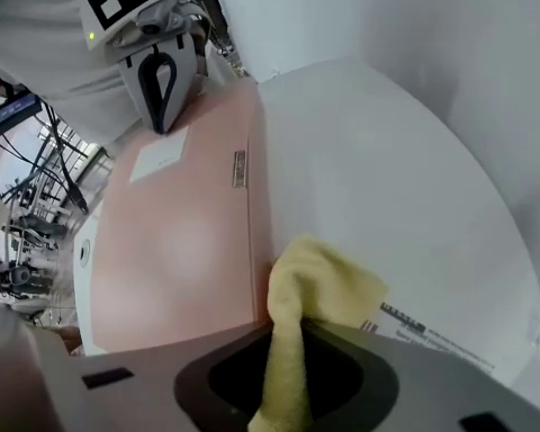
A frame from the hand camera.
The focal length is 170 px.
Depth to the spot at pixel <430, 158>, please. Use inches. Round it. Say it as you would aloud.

six inches

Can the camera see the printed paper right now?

yes

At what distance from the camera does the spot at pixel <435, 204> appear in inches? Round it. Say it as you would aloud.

five inches

